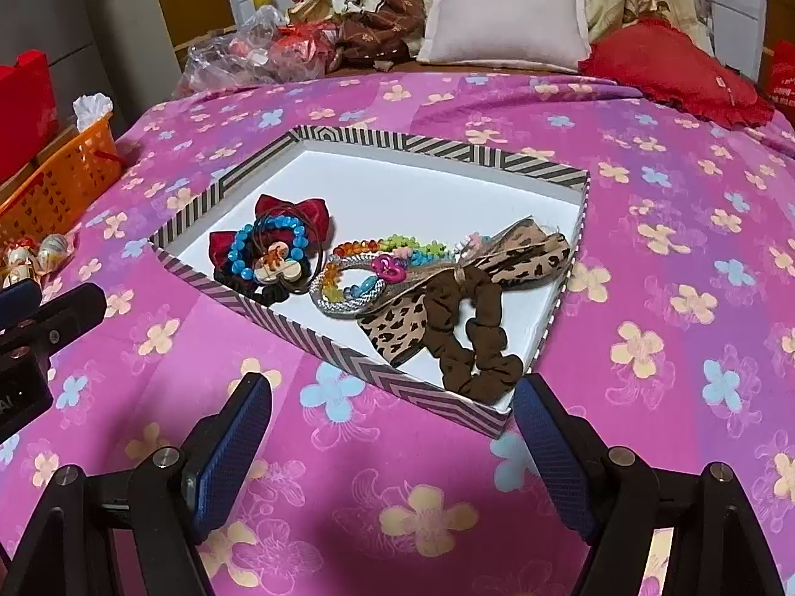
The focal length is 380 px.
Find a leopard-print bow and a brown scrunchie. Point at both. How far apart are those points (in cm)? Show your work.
Leopard-print bow: at (522, 255), depth ≈ 22.9 cm
Brown scrunchie: at (501, 371), depth ≈ 18.9 cm
Offset across the image ≈ 6.9 cm
Depth offset = 22.9 - 18.9 = 4.0 cm
Total distance = √(offset across the image² + depth offset²) = √(6.9² + 4.0²) = 8.0 cm
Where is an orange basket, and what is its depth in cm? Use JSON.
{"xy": [90, 157], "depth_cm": 46.4}
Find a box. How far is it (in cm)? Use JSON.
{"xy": [381, 182], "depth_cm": 36.2}
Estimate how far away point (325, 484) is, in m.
0.177
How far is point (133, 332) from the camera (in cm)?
27.4
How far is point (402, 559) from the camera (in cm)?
14.5
